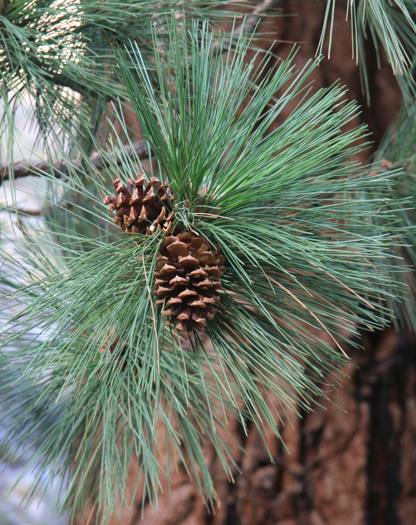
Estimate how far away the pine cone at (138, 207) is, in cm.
227.9
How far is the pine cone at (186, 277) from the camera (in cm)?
225.8
